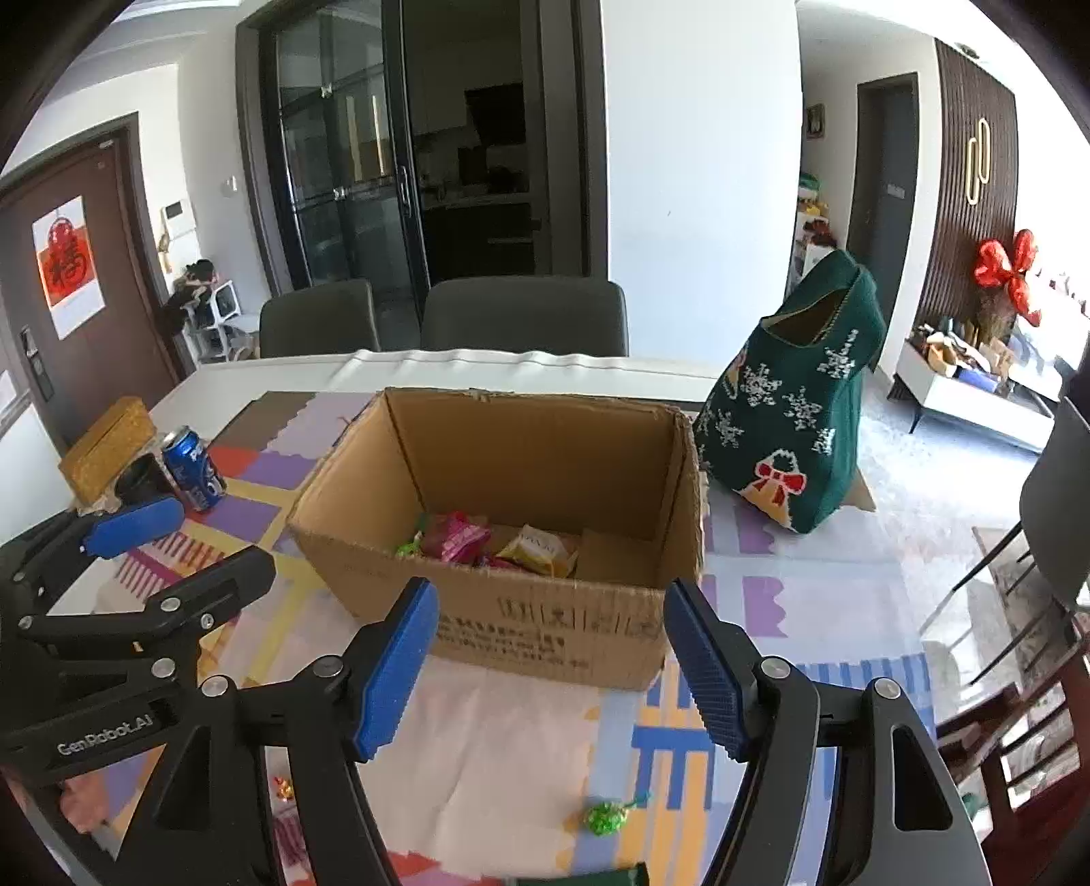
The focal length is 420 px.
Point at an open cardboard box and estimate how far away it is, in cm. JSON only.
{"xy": [545, 613], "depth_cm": 19.6}
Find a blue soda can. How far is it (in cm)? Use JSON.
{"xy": [193, 465], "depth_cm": 38.4}
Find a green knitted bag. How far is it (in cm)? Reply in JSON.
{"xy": [790, 422], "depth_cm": 31.5}
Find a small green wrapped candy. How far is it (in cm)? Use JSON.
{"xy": [606, 814], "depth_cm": 18.7}
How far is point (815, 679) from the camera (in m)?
0.255
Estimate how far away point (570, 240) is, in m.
1.378
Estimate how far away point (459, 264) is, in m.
3.193
